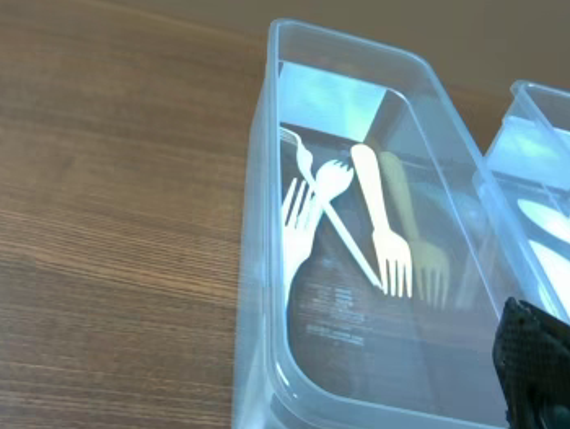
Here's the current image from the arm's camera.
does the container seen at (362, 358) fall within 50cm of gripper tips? yes
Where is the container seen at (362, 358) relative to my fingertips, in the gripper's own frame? right 6.6cm, down 17.0cm, forward 14.2cm
